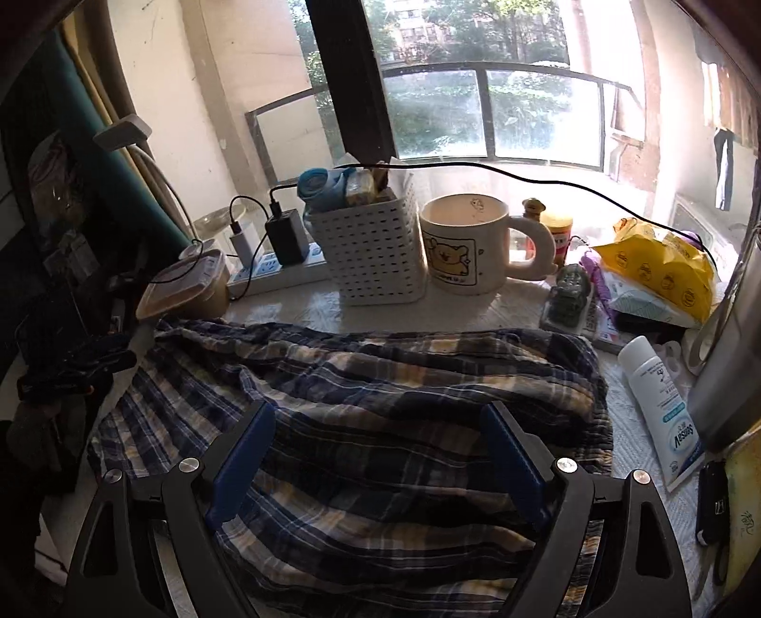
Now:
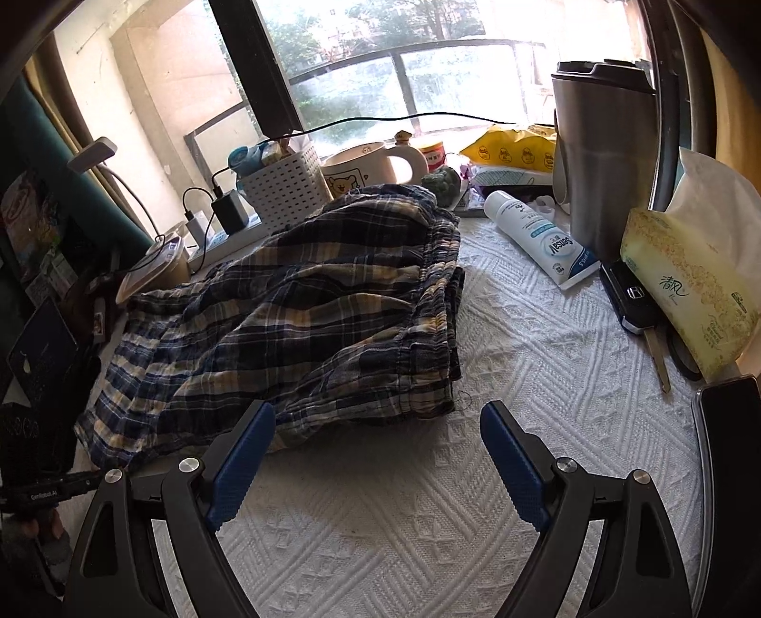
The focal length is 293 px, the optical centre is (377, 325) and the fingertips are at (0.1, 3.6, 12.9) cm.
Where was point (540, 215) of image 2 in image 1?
[673, 385]
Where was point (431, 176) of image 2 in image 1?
[568, 286]
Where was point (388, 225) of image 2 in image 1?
[552, 424]
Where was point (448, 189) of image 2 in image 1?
[582, 306]
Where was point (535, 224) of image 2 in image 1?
[670, 404]
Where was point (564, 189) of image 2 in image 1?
[703, 353]
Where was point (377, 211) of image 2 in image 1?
[550, 406]
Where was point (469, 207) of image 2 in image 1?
[598, 336]
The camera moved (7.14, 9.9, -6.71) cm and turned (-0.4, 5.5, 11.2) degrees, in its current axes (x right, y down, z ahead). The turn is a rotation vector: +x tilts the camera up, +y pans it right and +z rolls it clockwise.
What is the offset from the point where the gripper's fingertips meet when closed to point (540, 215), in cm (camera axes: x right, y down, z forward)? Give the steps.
Same point in image 1: (673, 385)
Lens distortion: too large to triangulate
Estimated depth ≈ 21.6 cm
Right of the camera ≈ 14.3 cm
Down from the camera ≈ -9.6 cm
From the fingertips = (right, down, depth) − fingertips = (14.3, -9.6, 21.6) − (0.1, 3.6, 12.9) = (14.2, -13.2, 8.7) cm
Between the fingers? no
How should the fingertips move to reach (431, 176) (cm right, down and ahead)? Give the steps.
Same point in image 1: (568, 286)
Lens distortion: too large to triangulate
Estimated depth ≈ 27.9 cm
Right of the camera ≈ 5.7 cm
Down from the camera ≈ -15.8 cm
From the fingertips = (right, down, depth) − fingertips = (5.7, -15.8, 27.9) − (0.1, 3.6, 12.9) = (5.6, -19.4, 15.0) cm
Between the fingers? no
